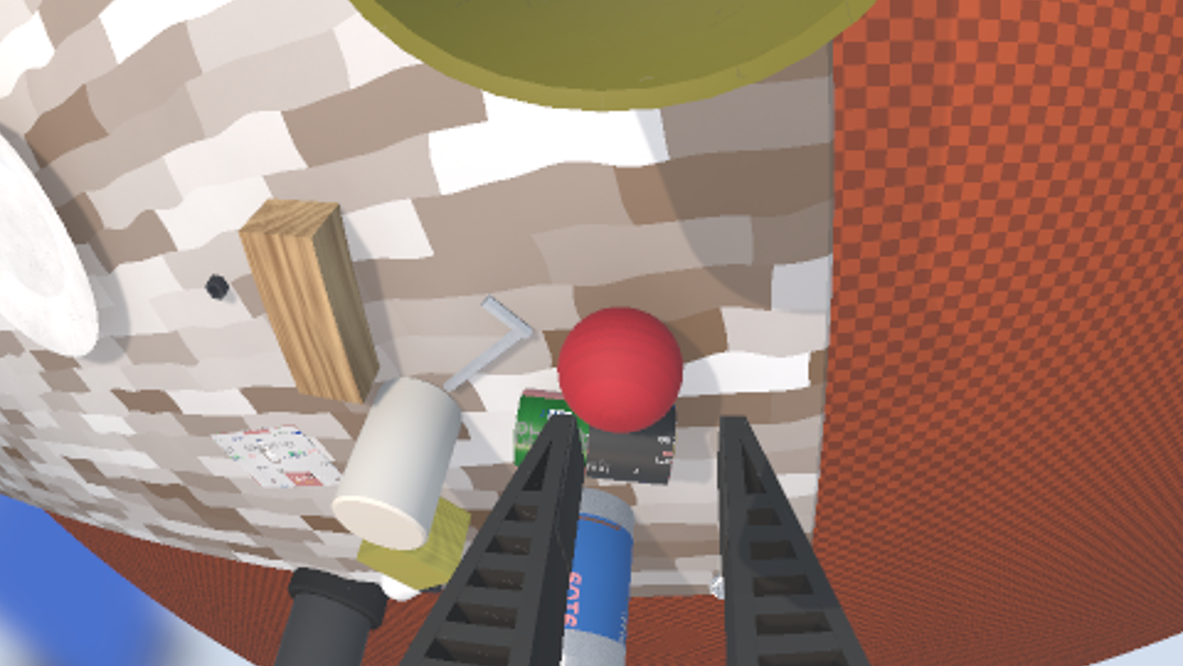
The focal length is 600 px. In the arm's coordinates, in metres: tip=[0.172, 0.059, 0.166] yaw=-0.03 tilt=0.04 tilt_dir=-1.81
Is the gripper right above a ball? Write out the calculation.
Ball: pixel (619, 368)
Where the gripper would land: (662, 229)
Offset right in the picture ≈ -0.012 m
Offset up in the picture ≈ -0.026 m
Picture right, in the arm's axes = (cos(yaw), sin(yaw)) = (cos(-0.03), sin(-0.03)) = (1.000, -0.030)
Picture up, in the arm's axes = (-sin(yaw), cos(yaw)) = (0.030, 1.000)
Move = offset right * picture right + offset up * picture up = -0.012 * (1.000, -0.030) + (-0.026) * (0.030, 1.000) = (-0.013, -0.026) m
Target = tip + move = (0.172, 0.059) + (-0.013, -0.026) = (0.159, 0.033) m
Distance to move = sqrt((-0.013)^2 + (-0.026)^2) = 0.029 m
Lined up (within 0.02 m)? 0.029 >= 0.02, so no
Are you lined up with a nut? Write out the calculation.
Nut: pixel (218, 287)
Where the gripper would land: (662, 229)
Offset right in the picture ≈ -0.189 m
Offset up in the picture ≈ -0.018 m
Picture right, in the arm's axes = (cos(yaw), sin(yaw)) = (cos(-0.03), sin(-0.03)) = (1.000, -0.030)
Picture up, in the arm's axes = (-sin(yaw), cos(yaw)) = (0.030, 1.000)
Move = offset right * picture right + offset up * picture up = -0.189 * (1.000, -0.030) + (-0.018) * (0.030, 1.000) = (-0.190, -0.012) m
Target = tip + move = (0.172, 0.059) + (-0.190, -0.012) = (-0.018, 0.047) m
Distance to move = sqrt((-0.190)^2 + (-0.012)^2) = 0.190 m
Lined up (within 0.02 m)? 0.190 >= 0.02, so no
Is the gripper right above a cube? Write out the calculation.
Cube: pixel (427, 558)
Where the gripper would land: (662, 229)
Offset right in the picture ≈ -0.126 m
Offset up in the picture ≈ -0.172 m
Picture right, in the arm's axes = (cos(yaw), sin(yaw)) = (cos(-0.03), sin(-0.03)) = (1.000, -0.030)
Picture up, in the arm's axes = (-sin(yaw), cos(yaw)) = (0.030, 1.000)
Move = offset right * picture right + offset up * picture up = -0.126 * (1.000, -0.030) + (-0.172) * (0.030, 1.000) = (-0.131, -0.168) m
Target = tip + move = (0.172, 0.059) + (-0.131, -0.168) = (0.041, -0.109) m
Distance to move = sqrt((-0.131)^2 + (-0.168)^2) = 0.213 m
Lined up (within 0.02 m)? 0.213 >= 0.02, so no
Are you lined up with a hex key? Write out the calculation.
Hex key: pixel (494, 349)
Where the gripper would land: (662, 229)
Offset right in the picture ≈ -0.066 m
Offset up in the picture ≈ -0.051 m
Picture right, in the arm's axes = (cos(yaw), sin(yaw)) = (cos(-0.03), sin(-0.03)) = (1.000, -0.030)
Picture up, in the arm's axes = (-sin(yaw), cos(yaw)) = (0.030, 1.000)
Move = offset right * picture right + offset up * picture up = -0.066 * (1.000, -0.030) + (-0.051) * (0.030, 1.000) = (-0.068, -0.049) m
Target = tip + move = (0.172, 0.059) + (-0.068, -0.049) = (0.104, 0.010) m
Distance to move = sqrt((-0.068)^2 + (-0.049)^2) = 0.084 m
Lined up (within 0.02 m)? 0.084 >= 0.02, so no
